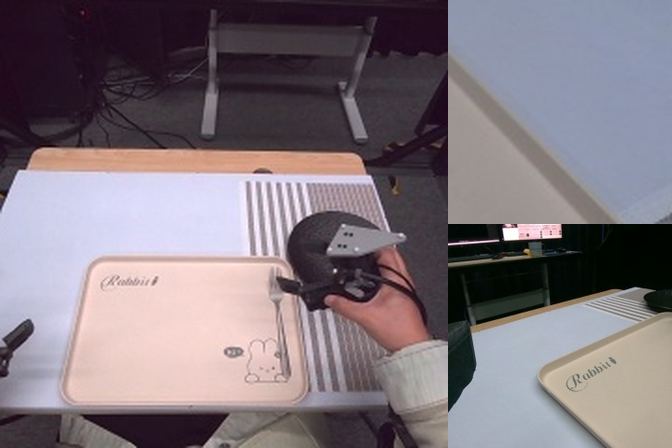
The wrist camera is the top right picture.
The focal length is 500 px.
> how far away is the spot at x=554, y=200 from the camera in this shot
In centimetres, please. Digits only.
26.9
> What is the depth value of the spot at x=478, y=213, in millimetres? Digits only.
257
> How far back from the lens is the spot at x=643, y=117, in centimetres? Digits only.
33.7
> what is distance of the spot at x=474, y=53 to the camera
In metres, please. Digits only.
0.373
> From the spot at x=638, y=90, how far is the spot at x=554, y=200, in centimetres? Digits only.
12.4
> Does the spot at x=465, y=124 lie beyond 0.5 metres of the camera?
No.
